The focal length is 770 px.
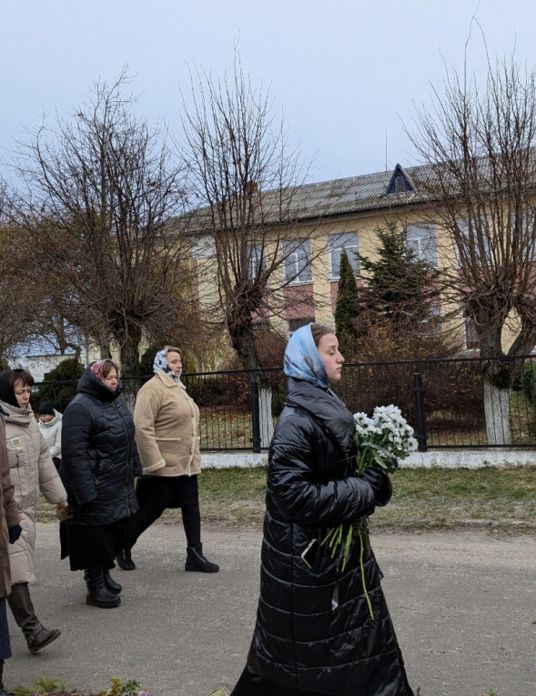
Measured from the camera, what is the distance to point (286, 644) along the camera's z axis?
3100mm

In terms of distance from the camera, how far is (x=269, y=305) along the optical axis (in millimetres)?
15742

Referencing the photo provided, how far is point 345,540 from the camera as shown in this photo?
10.3 feet

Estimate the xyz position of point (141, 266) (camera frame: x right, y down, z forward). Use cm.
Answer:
(-253, -165, 1540)

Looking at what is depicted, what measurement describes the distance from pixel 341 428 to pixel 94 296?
1284 cm

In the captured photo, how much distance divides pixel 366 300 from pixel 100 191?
9433 millimetres

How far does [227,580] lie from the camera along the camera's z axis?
21.8 feet

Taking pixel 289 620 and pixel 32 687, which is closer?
pixel 289 620

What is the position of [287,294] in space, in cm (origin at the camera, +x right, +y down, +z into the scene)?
(44, -123, 1756)

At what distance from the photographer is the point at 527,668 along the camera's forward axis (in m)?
4.34

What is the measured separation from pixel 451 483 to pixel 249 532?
354cm

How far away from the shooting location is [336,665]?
305cm

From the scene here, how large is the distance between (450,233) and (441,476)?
4.46 meters

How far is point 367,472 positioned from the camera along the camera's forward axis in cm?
328

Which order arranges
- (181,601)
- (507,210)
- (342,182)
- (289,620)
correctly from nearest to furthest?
(289,620)
(181,601)
(507,210)
(342,182)

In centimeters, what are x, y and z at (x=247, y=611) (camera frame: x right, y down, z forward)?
(-15, 191, 570)

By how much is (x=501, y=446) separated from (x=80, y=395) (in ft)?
25.8

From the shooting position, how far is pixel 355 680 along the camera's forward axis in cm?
305

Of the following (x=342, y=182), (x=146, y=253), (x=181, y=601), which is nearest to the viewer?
(x=181, y=601)

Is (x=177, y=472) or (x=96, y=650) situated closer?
(x=96, y=650)

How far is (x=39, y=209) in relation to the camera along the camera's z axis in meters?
16.6

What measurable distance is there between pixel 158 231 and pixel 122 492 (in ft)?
34.1

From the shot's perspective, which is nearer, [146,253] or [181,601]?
[181,601]
